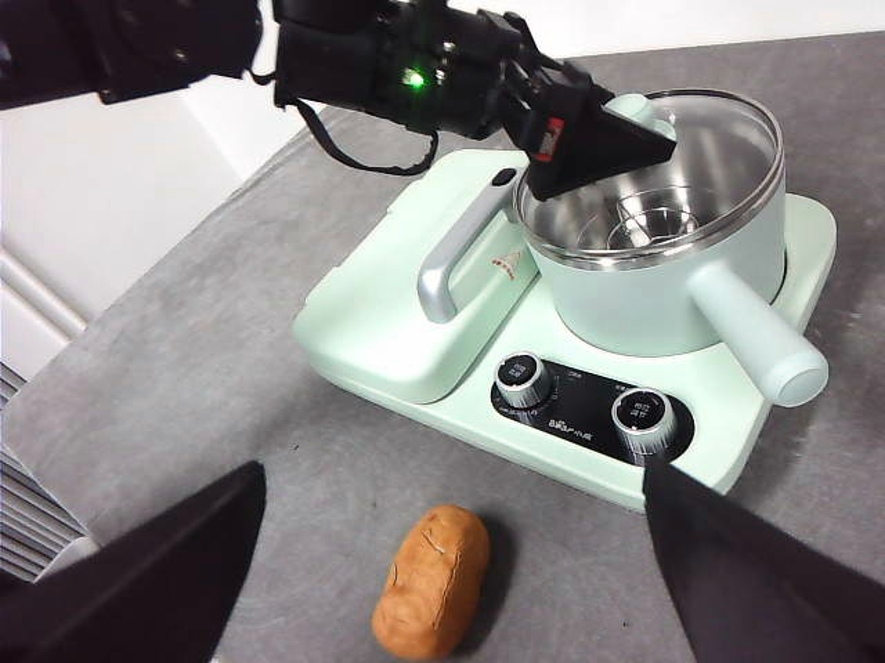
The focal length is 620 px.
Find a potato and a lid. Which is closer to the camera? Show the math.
Potato: pixel (425, 608), depth ~ 35.8 cm
Lid: pixel (625, 221), depth ~ 42.7 cm
Compare the depths: 35.8 < 42.7
Closer to the camera: potato
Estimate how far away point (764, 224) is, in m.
0.345
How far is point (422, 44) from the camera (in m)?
0.314
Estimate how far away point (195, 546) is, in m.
0.094
